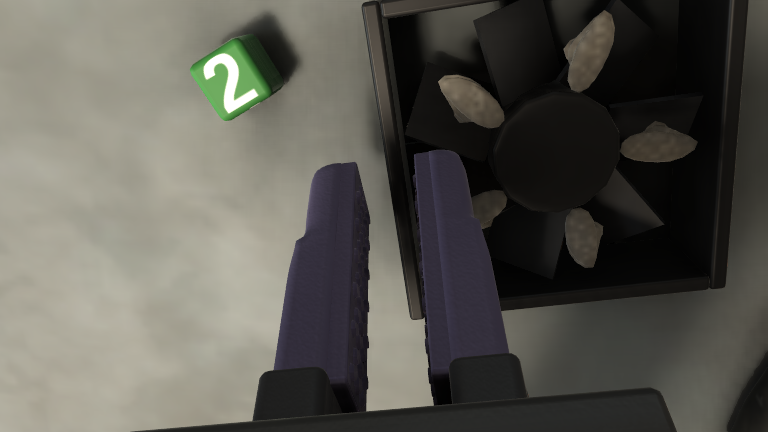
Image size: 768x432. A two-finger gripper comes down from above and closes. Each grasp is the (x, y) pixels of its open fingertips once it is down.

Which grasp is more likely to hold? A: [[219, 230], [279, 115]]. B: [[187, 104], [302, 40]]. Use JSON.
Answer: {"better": "B", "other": "finger_hits_object"}

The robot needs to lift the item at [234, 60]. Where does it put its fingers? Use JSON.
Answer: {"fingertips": [[187, 110], [306, 35]]}

